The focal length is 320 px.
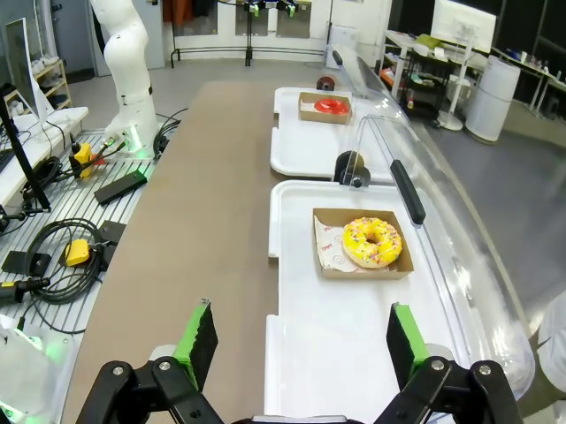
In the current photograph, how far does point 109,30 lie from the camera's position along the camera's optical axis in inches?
26.95

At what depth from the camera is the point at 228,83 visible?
101.4 centimetres

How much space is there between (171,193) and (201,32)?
4.064 m

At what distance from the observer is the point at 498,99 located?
8.082ft

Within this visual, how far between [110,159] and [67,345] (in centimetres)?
60.1

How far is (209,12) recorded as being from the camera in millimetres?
3493

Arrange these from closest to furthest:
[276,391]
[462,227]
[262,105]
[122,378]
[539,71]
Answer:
[122,378], [462,227], [276,391], [262,105], [539,71]

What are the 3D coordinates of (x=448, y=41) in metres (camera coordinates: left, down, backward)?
(-1.546, -1.676, -2.386)

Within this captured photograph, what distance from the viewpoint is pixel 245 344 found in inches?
15.17

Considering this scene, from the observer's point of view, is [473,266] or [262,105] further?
[262,105]

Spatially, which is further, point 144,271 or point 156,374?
point 144,271

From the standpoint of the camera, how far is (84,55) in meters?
3.766

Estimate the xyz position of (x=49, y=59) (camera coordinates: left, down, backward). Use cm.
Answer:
(248.2, -170.6, -243.2)

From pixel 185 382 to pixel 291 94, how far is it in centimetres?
94.2

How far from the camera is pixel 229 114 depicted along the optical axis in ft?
2.765

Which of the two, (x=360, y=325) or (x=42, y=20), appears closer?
(x=360, y=325)

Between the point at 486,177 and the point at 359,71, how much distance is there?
2.302 metres

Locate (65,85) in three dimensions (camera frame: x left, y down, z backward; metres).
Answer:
(2.369, -1.462, -2.677)

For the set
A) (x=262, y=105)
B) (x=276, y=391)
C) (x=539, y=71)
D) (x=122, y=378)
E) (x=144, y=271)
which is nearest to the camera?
(x=122, y=378)

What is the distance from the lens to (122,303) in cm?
41.1

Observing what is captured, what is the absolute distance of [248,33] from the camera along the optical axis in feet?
12.046

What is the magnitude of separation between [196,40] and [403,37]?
8.726ft

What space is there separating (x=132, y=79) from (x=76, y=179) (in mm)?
348
